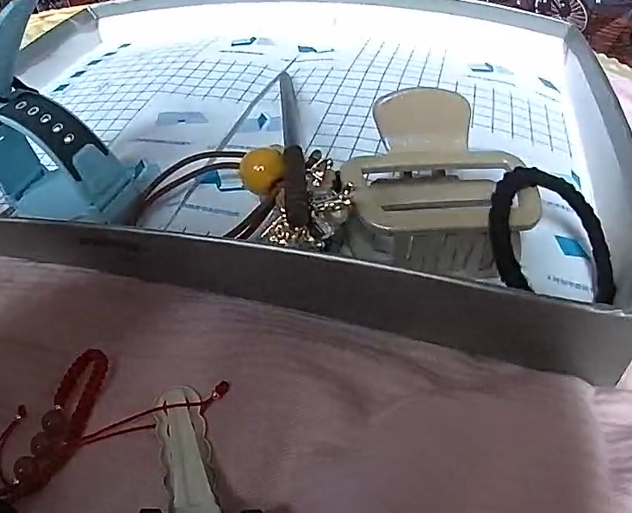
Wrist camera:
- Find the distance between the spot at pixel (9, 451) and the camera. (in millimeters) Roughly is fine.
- 125 mm
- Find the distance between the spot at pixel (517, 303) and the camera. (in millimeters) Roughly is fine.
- 130 mm
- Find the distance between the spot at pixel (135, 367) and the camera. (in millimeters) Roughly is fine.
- 147 mm
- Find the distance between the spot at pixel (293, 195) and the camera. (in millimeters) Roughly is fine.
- 160 mm
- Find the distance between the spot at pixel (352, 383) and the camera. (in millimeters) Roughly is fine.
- 139 mm
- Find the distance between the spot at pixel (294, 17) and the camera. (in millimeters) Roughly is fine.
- 339 mm
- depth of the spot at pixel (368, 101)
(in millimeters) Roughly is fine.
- 261 mm
